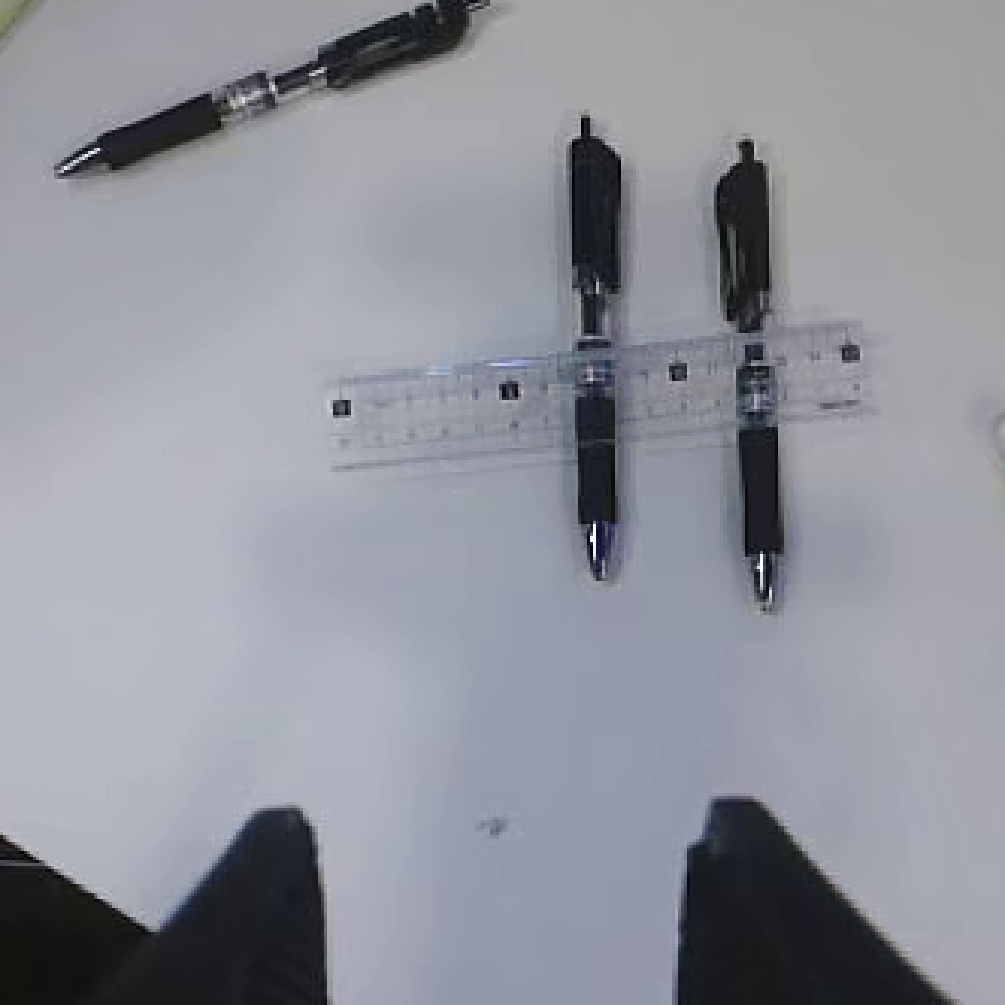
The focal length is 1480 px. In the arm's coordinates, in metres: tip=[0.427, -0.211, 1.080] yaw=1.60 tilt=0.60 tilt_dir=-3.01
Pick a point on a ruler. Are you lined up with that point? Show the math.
Ruler: pixel (482, 410)
Going straight down, the gripper lands at: (544, 805)
Error right in the picture ~ -0.018 m
Error up in the picture ~ 0.116 m
Picture right, in the arm's axes = (cos(yaw), sin(yaw)) = (cos(1.60), sin(1.60)) = (-0.029, 1.000)
Picture up, in the arm's axes = (-sin(yaw), cos(yaw)) = (-1.000, -0.029)
Move = error right * picture right + error up * picture up = -0.018 * (-0.029, 1.000) + 0.116 * (-1.000, -0.029) = (-0.115, -0.021) m
Goal = tip + move = (0.427, -0.211) + (-0.115, -0.021) = (0.312, -0.232) m
Length of the move = sqrt((-0.115)**2 + (-0.021)**2) = 0.117 m
Lined up (within 0.02 m)? 0.117 >= 0.02, so no
